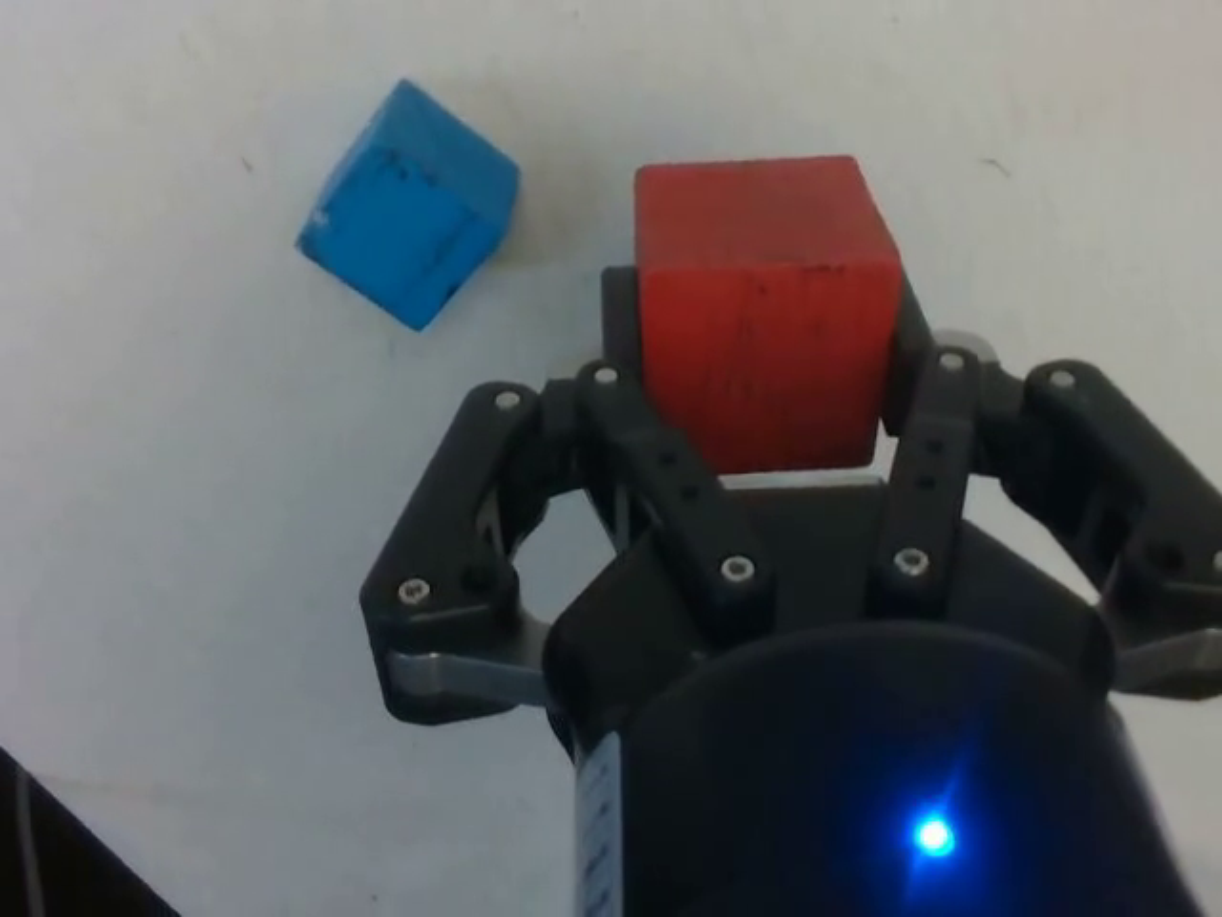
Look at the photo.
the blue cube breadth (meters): 0.052
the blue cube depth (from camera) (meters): 0.360
